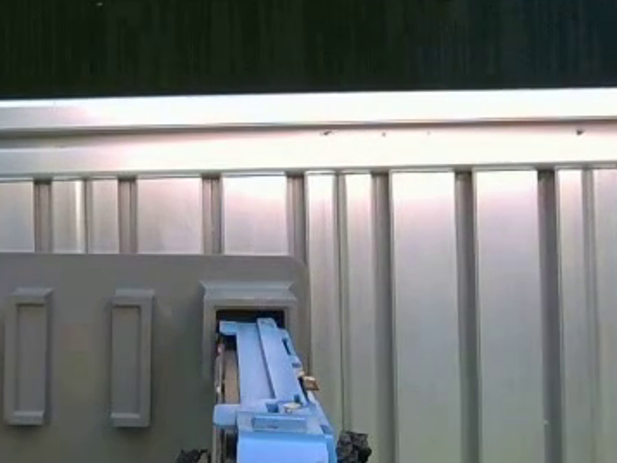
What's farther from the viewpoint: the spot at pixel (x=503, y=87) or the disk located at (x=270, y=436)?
The spot at pixel (x=503, y=87), I'd say.

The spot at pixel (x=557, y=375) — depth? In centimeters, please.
Depth: 34.3 cm.

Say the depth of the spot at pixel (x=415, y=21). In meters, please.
The depth is 1.168 m.

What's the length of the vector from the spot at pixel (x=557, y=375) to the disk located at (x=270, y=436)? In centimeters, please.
Close to 24.4 cm.

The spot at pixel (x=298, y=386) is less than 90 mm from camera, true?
No.

